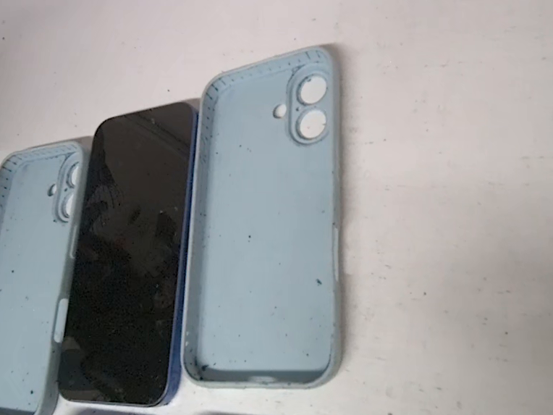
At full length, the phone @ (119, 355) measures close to 14.9cm.
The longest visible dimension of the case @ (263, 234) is 15.5cm.
